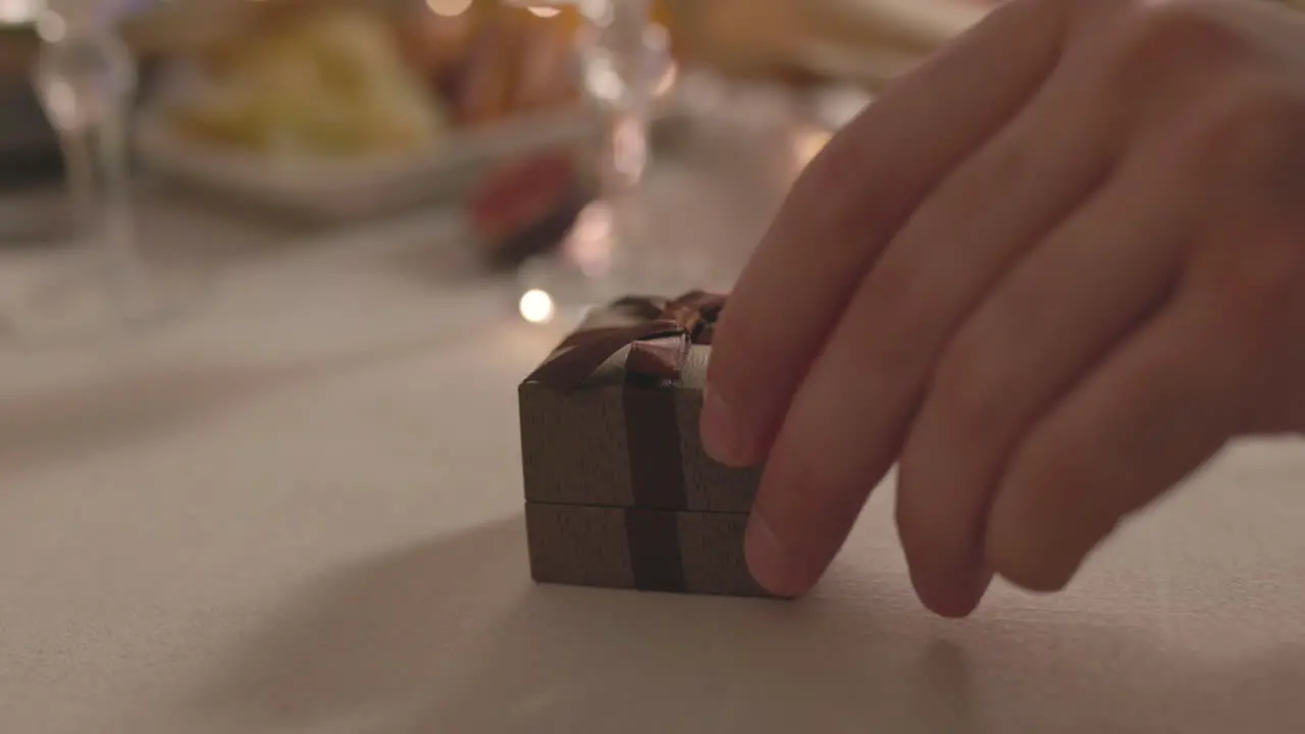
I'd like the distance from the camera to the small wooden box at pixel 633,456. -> 13.5 inches.
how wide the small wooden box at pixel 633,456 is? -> The small wooden box at pixel 633,456: about 2.0 inches.
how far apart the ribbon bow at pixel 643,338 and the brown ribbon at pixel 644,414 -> Approximately 0.6 inches.
